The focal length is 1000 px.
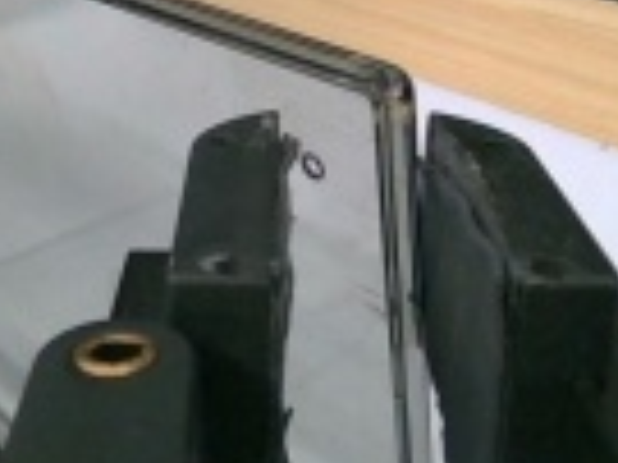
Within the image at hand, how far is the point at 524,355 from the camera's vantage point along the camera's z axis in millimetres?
77

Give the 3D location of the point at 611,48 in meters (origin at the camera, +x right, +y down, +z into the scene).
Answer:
(0.116, -0.071, 0.384)

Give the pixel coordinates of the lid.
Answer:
(38,126)

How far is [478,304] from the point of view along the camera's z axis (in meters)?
0.081

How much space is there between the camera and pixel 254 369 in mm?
75

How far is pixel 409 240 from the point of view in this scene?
9.5 centimetres

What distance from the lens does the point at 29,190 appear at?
0.621 feet

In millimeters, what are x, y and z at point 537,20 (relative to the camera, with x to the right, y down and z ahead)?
(93, -87, 407)

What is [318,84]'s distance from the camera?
9.6 cm

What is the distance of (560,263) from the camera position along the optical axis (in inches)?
2.97

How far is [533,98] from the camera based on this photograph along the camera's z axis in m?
0.375
